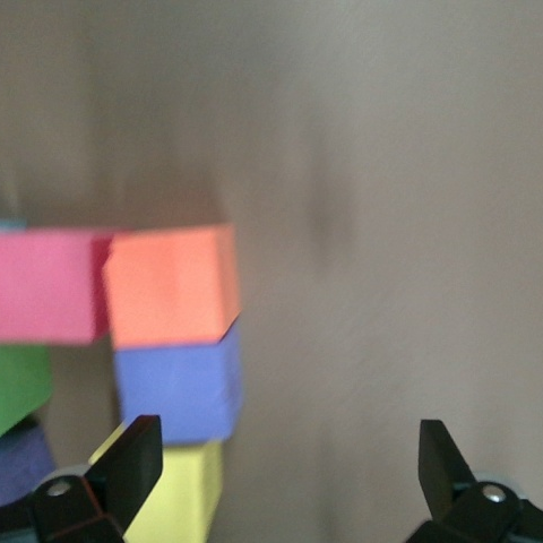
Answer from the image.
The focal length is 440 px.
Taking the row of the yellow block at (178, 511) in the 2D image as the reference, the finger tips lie above it.
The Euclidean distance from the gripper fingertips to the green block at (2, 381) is 19.7 centimetres.
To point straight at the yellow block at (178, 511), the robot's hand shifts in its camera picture down.
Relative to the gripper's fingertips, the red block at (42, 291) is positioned 13.8 centimetres to the left, 4.8 centimetres up and 7.4 centimetres forward.
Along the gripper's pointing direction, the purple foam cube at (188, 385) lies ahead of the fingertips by 8.1 centimetres.
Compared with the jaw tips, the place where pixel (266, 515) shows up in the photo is lower.
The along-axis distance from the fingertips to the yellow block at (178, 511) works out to 7.3 centimetres.
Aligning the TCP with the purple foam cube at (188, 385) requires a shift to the left.
